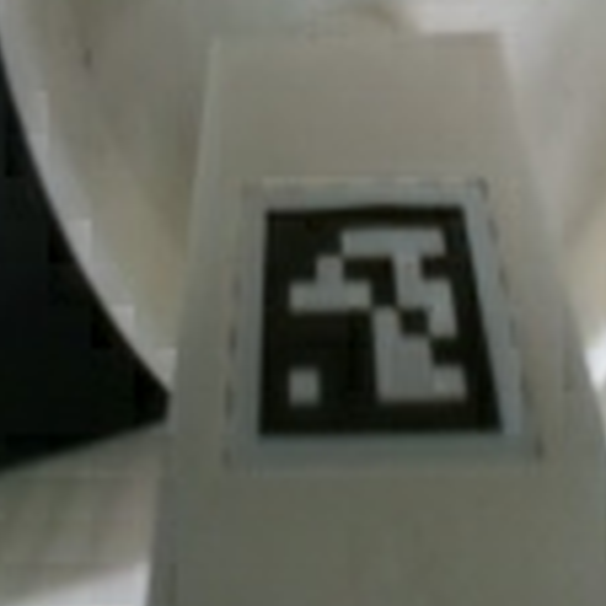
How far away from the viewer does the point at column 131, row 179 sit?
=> 123 mm
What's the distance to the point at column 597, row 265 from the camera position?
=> 119 mm
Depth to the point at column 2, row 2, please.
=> 105 mm
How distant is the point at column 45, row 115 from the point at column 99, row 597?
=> 42 mm
